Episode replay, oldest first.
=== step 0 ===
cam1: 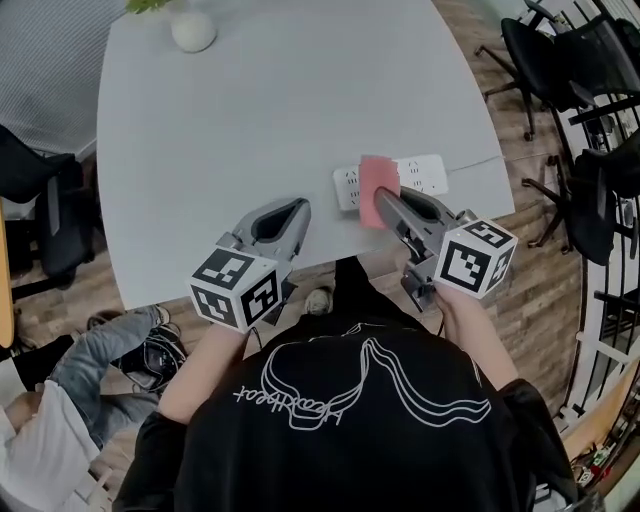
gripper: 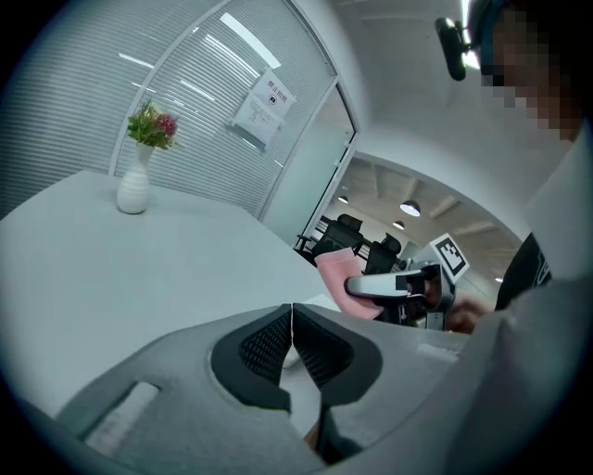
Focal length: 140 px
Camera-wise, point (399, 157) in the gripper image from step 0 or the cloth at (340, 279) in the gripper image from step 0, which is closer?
the cloth at (340, 279) in the gripper image from step 0
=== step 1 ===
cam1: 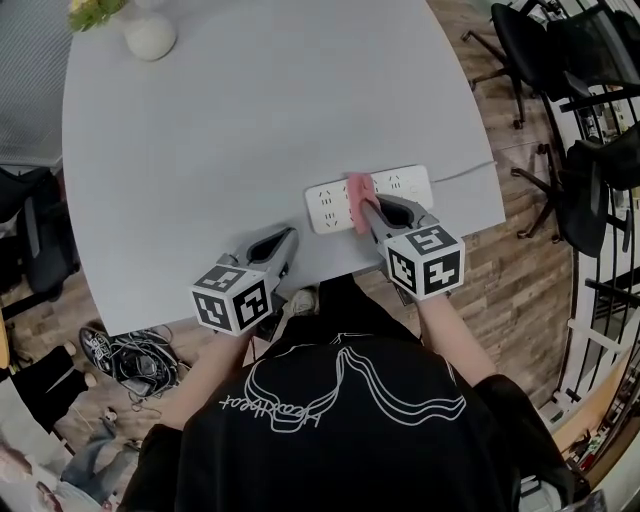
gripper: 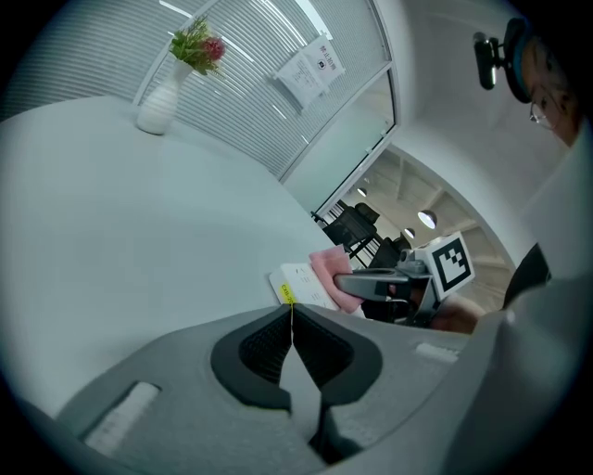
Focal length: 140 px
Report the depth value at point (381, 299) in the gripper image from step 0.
147 mm
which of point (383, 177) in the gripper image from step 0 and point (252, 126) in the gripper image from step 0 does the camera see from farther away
point (383, 177) in the gripper image from step 0
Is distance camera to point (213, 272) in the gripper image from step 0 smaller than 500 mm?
yes
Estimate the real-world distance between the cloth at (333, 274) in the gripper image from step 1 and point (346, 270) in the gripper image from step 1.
22 mm
